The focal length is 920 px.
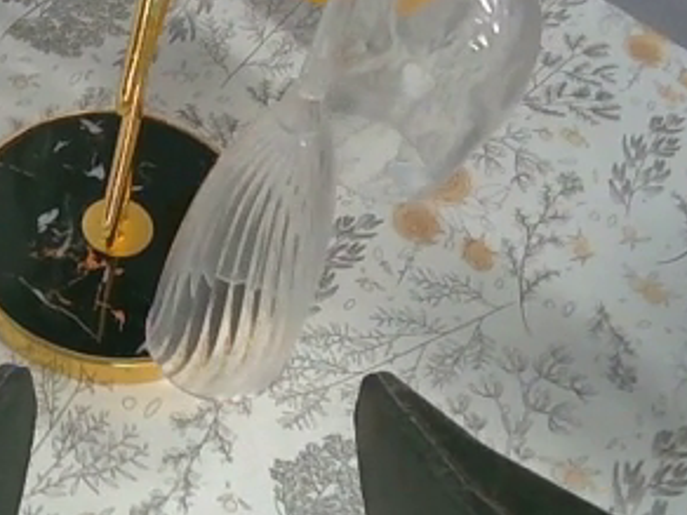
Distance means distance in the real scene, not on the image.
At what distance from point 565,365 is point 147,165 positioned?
249 millimetres

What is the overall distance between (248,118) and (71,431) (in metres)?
0.222

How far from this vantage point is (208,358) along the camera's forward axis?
12.68 inches

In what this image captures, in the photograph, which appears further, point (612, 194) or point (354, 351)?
point (612, 194)

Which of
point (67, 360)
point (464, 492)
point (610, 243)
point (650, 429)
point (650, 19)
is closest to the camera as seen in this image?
point (464, 492)

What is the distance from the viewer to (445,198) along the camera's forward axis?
1.818ft

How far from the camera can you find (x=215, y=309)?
1.018ft

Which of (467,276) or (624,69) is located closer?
(467,276)

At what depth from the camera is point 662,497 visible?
486 millimetres

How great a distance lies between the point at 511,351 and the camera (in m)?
0.507

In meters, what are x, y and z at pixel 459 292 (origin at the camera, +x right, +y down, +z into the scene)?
(0.062, 0.020, 0.518)

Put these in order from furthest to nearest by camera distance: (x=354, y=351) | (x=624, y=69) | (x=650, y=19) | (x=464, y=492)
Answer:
(x=650, y=19) > (x=624, y=69) > (x=354, y=351) > (x=464, y=492)

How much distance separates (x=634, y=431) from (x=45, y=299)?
0.311m

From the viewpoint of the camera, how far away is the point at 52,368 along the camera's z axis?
418 mm

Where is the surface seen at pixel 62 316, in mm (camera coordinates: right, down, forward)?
(-131, 28, 414)

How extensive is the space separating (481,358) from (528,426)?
42 millimetres

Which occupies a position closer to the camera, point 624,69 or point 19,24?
point 19,24

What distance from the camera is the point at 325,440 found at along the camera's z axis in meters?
0.444

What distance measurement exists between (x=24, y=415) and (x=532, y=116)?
518mm

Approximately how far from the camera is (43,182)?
1.477ft

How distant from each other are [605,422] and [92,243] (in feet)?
0.923

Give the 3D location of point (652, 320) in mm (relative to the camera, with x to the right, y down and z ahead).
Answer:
(173, 37, 550)

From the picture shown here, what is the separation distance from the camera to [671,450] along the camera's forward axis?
504 mm
